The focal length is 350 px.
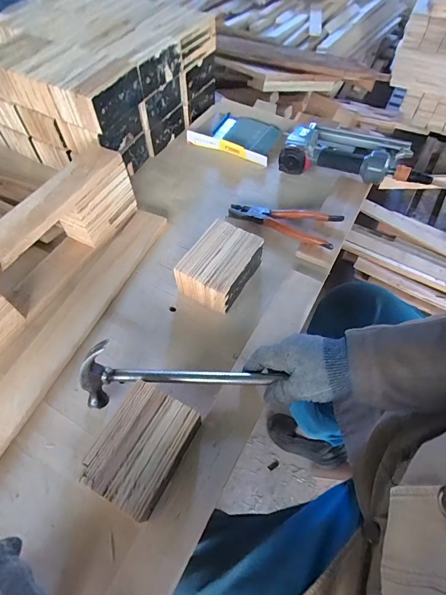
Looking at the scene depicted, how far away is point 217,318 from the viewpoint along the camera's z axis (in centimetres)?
52.7

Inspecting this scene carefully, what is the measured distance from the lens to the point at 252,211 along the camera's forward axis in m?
0.618

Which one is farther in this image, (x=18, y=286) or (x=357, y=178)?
(x=357, y=178)

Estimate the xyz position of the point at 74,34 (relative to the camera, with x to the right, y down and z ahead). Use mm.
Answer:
(-275, -487, 644)

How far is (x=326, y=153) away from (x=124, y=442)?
1.966 feet

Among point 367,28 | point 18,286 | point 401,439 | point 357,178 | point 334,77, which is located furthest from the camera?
point 367,28

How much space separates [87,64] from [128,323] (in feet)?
1.456

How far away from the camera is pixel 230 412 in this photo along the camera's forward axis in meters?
0.436

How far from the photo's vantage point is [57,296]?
543 millimetres

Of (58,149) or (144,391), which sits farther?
(58,149)

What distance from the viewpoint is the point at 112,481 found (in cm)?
35.8

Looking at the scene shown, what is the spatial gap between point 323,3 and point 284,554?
2.334 metres

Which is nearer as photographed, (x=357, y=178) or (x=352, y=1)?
(x=357, y=178)

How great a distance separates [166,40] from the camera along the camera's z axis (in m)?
0.626

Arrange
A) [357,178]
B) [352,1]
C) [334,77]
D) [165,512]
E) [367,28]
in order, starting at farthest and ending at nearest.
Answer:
1. [367,28]
2. [352,1]
3. [334,77]
4. [357,178]
5. [165,512]

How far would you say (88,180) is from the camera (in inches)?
20.55

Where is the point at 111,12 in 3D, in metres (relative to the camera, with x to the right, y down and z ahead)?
(-0.228, -0.583, 0.712)

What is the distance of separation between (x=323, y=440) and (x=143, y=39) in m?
0.928

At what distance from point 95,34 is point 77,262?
44.5 centimetres

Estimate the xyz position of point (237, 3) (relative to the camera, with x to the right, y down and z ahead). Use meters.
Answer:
(0.081, -1.633, 1.932)

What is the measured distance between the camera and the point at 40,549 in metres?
0.375

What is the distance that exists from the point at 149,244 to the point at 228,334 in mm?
208

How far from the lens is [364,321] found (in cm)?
63.8
